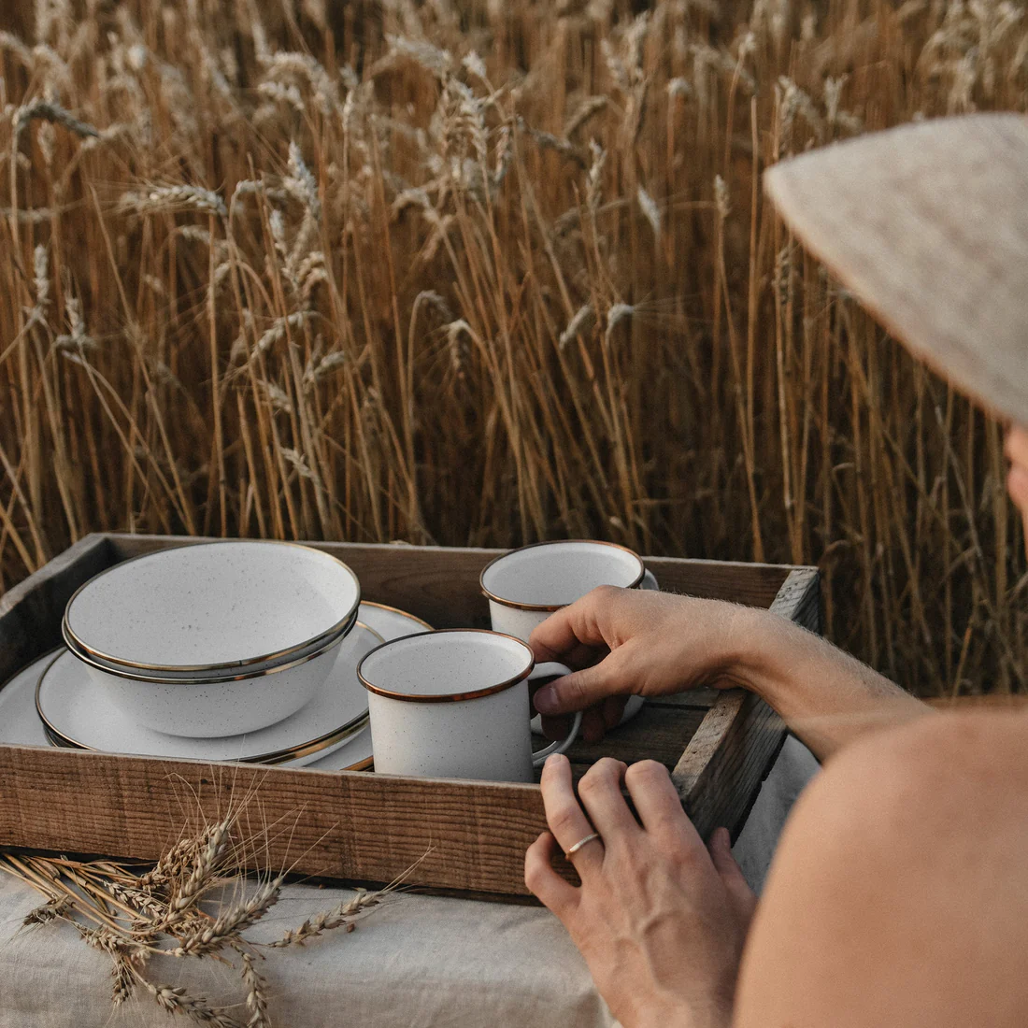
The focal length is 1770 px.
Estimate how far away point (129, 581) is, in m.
1.00
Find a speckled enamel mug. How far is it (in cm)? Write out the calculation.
Position in the image: (455, 706)
Endpoints: (365, 688), (578, 725)
Span in the image = √((578 - 365)² + (725 - 688)²) = 216 px
Real span ≈ 10.4 cm
Distance from the camera = focal length · real span / span in the image = 1770 · 10.4 / 216 = 85.2 cm
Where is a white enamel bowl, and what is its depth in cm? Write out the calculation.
Position in the image: (215, 634)
Endpoints: (71, 649), (355, 615)
Span in the image = √((355 - 71)² + (649 - 615)²) = 286 px
Real span ≈ 16.2 cm
Distance from the camera = focal length · real span / span in the image = 1770 · 16.2 / 286 = 100.3 cm
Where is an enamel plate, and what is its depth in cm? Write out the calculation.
Position in the image: (264, 744)
Endpoints: (42, 720), (366, 717)
Span in the image = √((366 - 42)² + (720 - 717)²) = 324 px
Real span ≈ 16.8 cm
Distance from the camera = focal length · real span / span in the image = 1770 · 16.8 / 324 = 91.8 cm
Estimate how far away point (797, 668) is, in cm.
86.6
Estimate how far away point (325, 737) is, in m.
0.90
